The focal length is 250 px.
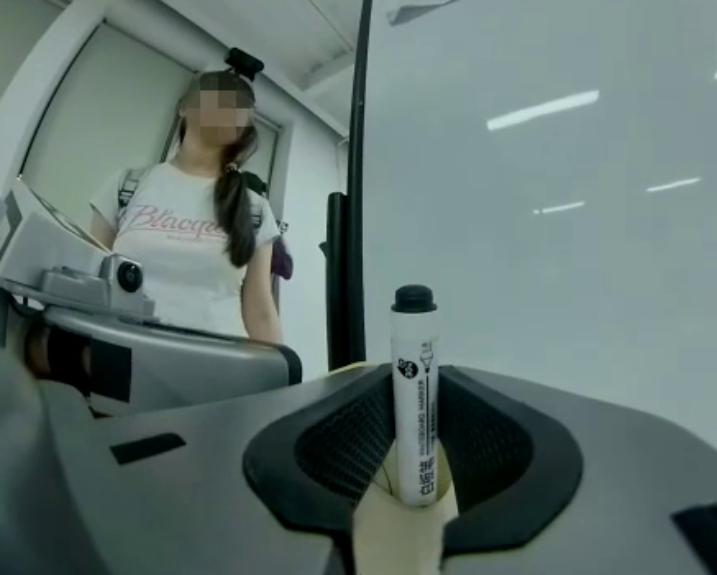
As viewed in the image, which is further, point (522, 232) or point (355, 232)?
point (355, 232)

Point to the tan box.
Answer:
[392, 544]

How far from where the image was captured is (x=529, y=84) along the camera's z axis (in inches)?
4.79

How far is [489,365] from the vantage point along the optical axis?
15.4cm

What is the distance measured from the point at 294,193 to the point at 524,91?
1.85 meters

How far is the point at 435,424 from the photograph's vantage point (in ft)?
0.32

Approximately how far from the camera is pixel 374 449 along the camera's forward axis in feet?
0.30

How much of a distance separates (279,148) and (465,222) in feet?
6.84

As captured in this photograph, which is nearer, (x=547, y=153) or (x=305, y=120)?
(x=547, y=153)

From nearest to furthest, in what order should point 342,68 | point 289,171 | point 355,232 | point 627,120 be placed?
point 627,120, point 355,232, point 342,68, point 289,171

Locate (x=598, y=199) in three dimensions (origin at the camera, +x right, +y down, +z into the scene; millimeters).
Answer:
(147, -50, 102)

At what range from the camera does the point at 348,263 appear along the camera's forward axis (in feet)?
0.78

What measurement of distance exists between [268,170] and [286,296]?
0.99 meters

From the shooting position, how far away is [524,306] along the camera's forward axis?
0.14 m

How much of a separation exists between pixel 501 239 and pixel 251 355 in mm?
157

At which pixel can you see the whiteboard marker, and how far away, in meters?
(412, 355), 0.091 meters

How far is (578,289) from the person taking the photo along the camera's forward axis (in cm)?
11.5

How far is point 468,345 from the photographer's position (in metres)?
0.17

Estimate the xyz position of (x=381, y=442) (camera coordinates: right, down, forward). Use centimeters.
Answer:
(0.7, 6.3, 9.5)
